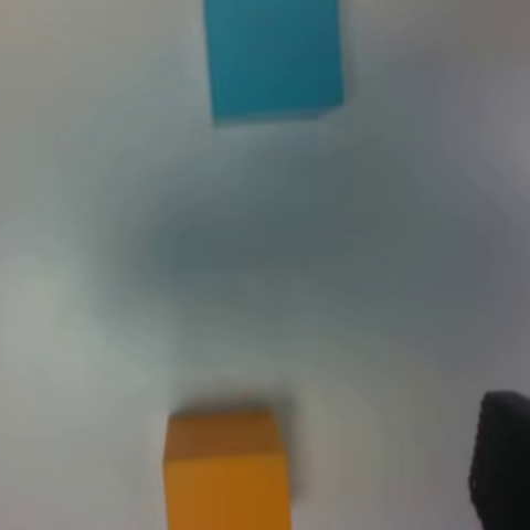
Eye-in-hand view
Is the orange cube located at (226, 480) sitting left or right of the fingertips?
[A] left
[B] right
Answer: [B] right
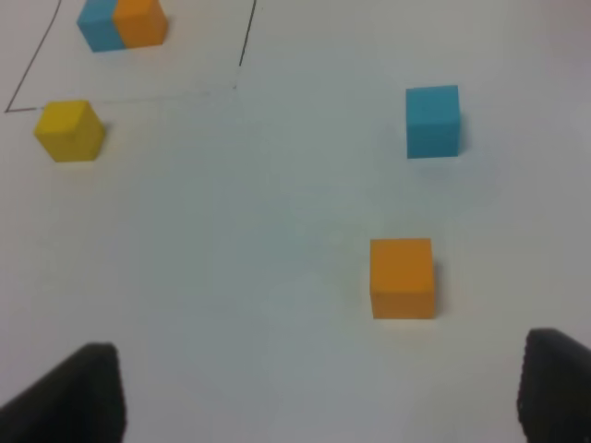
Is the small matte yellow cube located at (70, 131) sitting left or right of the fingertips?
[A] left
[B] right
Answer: [A] left
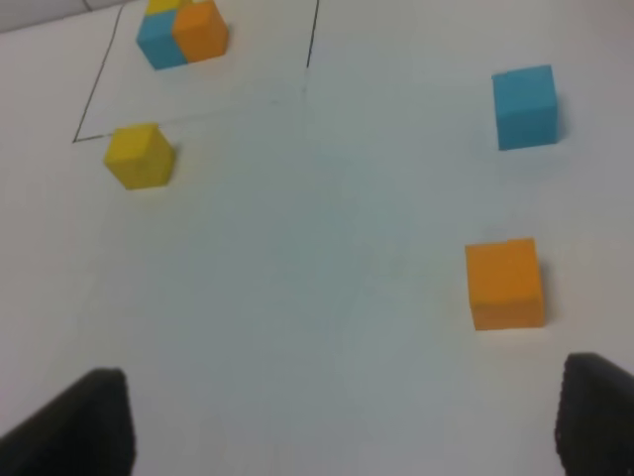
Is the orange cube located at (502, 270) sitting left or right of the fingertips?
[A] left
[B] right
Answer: [B] right
